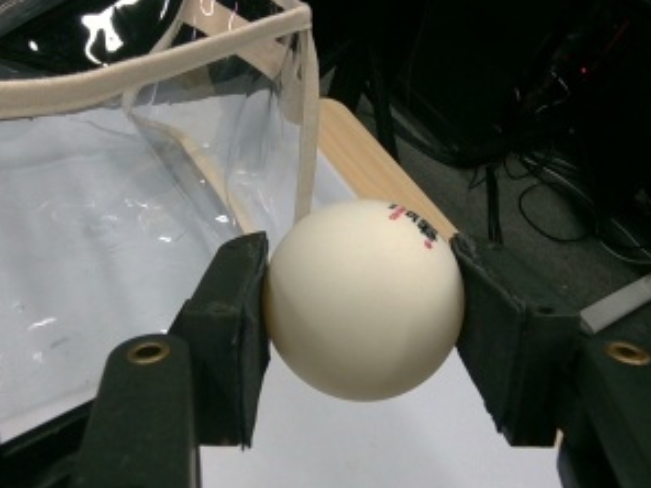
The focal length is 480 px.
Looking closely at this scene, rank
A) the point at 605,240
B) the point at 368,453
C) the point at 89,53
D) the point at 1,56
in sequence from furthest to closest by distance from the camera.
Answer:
the point at 605,240 → the point at 89,53 → the point at 1,56 → the point at 368,453

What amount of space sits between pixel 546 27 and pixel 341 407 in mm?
1317

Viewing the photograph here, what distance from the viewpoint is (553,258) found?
1.442 m

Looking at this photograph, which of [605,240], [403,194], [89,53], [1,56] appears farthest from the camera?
[605,240]

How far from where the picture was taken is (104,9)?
0.338m

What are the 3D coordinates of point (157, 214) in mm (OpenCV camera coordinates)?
(-137, -24, 386)

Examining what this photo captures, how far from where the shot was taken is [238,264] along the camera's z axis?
0.089 meters

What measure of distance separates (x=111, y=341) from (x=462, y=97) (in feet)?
4.735

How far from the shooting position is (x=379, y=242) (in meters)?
0.087

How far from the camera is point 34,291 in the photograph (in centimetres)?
31.8

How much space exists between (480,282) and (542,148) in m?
1.945

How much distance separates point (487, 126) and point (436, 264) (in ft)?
5.146

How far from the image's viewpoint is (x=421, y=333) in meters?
0.085

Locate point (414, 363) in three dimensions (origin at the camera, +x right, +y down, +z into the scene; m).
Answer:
(0.016, 0.021, 0.086)

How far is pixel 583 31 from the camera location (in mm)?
1545

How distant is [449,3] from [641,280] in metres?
0.997

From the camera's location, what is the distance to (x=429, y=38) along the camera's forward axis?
1478 millimetres

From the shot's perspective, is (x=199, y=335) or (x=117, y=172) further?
(x=117, y=172)

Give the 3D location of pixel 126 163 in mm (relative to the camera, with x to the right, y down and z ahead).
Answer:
(-173, -70, 413)

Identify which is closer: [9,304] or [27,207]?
[9,304]

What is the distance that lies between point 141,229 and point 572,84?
1.725 m

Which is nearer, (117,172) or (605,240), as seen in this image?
(117,172)

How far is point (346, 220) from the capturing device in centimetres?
9.1
